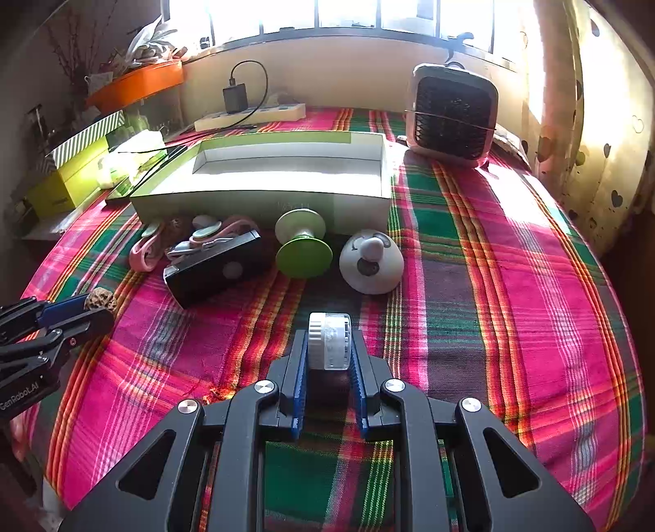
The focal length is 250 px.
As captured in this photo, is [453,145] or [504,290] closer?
[504,290]

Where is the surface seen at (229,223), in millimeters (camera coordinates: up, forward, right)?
(37, 170, -69)

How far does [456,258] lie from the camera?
0.554ft

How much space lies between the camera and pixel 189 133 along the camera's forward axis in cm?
46.8

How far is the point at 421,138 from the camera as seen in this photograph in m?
0.273

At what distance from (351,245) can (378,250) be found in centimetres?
1.8

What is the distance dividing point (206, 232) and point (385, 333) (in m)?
0.134

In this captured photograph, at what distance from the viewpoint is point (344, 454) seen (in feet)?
0.299

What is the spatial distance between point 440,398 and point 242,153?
332mm

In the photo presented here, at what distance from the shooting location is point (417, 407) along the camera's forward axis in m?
0.066

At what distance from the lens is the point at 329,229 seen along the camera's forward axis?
18.7cm

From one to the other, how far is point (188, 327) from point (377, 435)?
0.125 meters

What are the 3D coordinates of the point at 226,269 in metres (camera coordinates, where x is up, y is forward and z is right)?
(0.003, 0.145, -0.060)

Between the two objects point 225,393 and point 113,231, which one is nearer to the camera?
point 225,393

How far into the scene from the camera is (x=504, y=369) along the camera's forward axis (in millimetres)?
110

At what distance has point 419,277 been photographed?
15.8 cm

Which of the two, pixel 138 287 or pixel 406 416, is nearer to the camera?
pixel 406 416

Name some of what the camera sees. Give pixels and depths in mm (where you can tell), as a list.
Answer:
- green spool (303, 246): 141 mm
- small fan heater (452, 115): 231 mm
- curtain (594, 123)
- power strip (256, 118): 432 mm
- white ridged roll (330, 342): 103 mm
- white round cap (371, 262): 144 mm
